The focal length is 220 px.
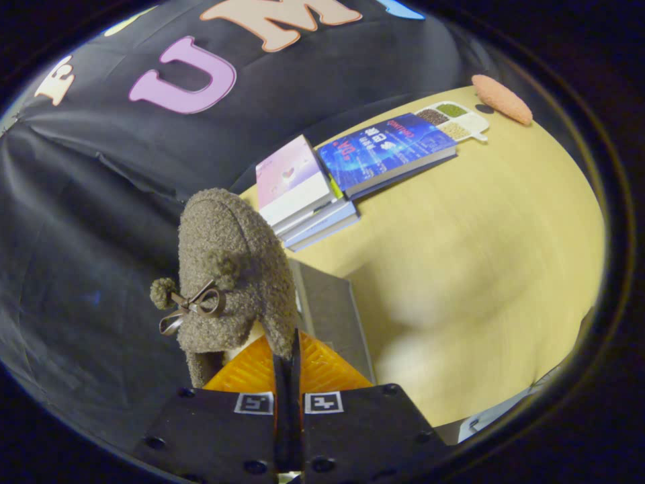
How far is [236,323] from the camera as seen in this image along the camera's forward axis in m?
0.108

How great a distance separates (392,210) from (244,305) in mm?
369

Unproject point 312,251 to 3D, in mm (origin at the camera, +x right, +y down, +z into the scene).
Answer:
(-21, 22, 477)

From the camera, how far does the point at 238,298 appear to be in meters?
0.113

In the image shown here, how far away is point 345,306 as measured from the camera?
31.9cm

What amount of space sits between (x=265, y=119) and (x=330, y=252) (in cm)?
58.8

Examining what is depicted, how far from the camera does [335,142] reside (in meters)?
0.485

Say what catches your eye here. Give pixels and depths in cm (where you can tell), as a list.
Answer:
- fuzzy brown shoe [229,261]
- light wooden table [491,242]
- blue book [388,148]: 40.8 cm

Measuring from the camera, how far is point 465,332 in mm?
254

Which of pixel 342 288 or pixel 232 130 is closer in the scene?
pixel 342 288

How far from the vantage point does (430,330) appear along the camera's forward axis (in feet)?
0.941

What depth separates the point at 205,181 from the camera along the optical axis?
2.592 feet

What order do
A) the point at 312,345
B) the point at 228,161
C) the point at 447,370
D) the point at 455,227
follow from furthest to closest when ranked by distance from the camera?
the point at 228,161 > the point at 455,227 > the point at 447,370 > the point at 312,345

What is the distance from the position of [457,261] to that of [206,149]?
0.853 m

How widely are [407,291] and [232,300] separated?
29.9 cm

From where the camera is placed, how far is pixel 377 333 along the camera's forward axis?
0.328m

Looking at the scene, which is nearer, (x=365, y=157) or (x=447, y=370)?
(x=447, y=370)

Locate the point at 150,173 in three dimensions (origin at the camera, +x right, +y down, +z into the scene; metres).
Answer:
(-0.677, -0.333, 0.649)
